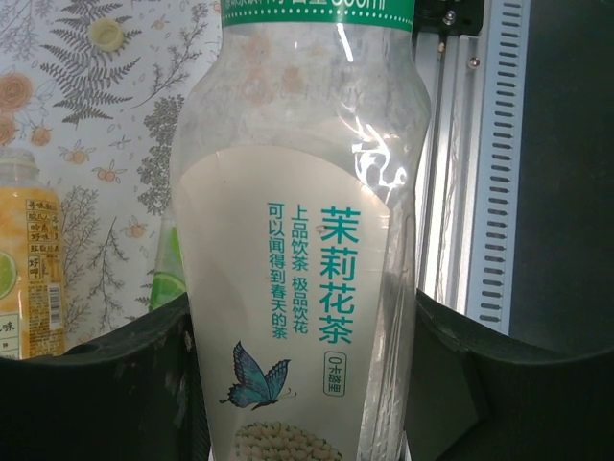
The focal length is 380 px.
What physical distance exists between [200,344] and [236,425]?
0.070 ft

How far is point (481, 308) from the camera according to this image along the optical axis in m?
0.341

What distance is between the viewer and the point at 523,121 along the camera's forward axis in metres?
0.368

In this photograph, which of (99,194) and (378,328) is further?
(99,194)

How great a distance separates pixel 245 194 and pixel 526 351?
0.197 feet

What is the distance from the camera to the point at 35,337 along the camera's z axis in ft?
0.941

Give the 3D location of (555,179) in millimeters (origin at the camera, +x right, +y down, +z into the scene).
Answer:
(244, -50, 359)

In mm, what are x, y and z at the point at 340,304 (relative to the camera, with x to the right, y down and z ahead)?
(7, 14, 72)

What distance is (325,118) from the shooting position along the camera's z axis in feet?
0.214

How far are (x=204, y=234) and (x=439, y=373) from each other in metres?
0.057

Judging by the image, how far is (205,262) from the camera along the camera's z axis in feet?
0.246

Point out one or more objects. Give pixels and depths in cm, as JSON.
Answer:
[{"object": "white butterfly label", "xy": [288, 317], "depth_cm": 7.4}]

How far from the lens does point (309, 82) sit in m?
0.066

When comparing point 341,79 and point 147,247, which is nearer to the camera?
point 341,79

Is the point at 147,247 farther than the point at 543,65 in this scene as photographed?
No

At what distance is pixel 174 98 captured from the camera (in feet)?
1.210

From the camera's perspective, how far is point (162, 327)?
8.2 centimetres

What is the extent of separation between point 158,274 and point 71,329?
0.121 meters
